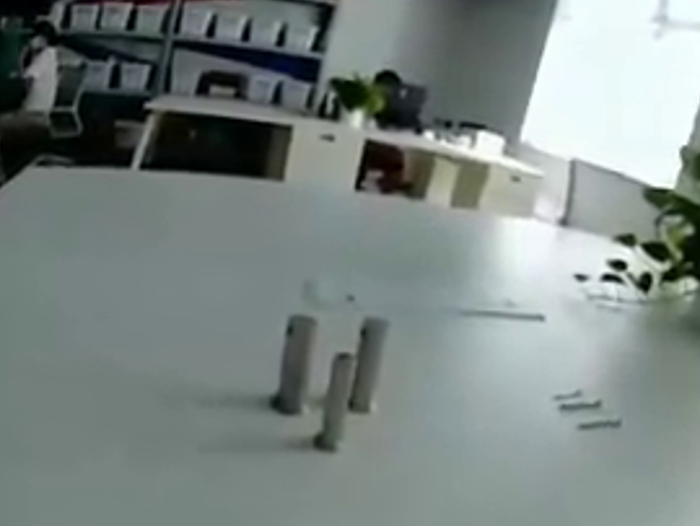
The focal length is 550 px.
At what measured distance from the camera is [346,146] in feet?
9.63

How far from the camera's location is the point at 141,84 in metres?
4.60

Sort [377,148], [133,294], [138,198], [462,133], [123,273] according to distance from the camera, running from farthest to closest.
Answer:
[377,148]
[462,133]
[138,198]
[123,273]
[133,294]

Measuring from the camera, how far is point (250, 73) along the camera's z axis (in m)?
4.84

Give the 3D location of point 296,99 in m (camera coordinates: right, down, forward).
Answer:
(-0.502, -1.530, 4.960)

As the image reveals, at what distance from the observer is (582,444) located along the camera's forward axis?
388 millimetres

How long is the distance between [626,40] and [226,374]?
151.92 inches

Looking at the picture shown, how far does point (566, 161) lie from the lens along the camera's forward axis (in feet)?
12.21

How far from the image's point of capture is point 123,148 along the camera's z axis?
4.33 metres

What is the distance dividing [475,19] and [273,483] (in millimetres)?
5609

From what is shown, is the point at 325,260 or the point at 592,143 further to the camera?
the point at 592,143

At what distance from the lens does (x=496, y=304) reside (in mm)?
653

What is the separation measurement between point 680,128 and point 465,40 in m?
2.93

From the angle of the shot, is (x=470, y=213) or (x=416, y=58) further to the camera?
(x=416, y=58)

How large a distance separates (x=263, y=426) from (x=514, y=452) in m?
0.18

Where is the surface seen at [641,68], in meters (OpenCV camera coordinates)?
(1.859, -1.370, 3.118)

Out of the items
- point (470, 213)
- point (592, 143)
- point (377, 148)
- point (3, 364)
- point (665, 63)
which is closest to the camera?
point (3, 364)

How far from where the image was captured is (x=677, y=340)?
704 millimetres

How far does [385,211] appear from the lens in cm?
103.4

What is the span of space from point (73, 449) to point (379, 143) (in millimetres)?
4084

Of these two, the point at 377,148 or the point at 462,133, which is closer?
the point at 462,133

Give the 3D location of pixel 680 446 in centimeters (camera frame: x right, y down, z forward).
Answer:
(29.7, 15.5, 40.8)

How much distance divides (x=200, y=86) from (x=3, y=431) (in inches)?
194.23
